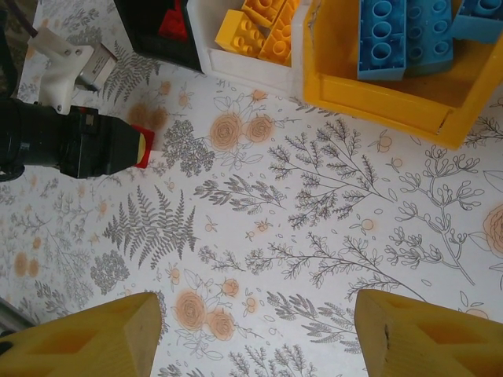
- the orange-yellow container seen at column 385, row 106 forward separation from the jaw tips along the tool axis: 15 cm
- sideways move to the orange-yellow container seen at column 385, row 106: Right by 9 cm
